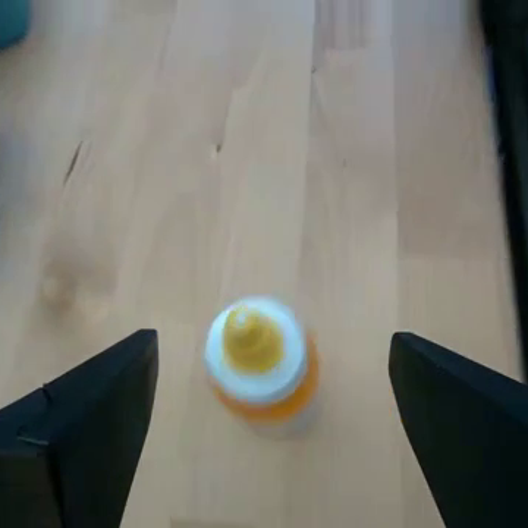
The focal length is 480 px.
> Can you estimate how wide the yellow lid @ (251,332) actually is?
1.5 cm
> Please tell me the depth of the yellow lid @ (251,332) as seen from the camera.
12.1 cm
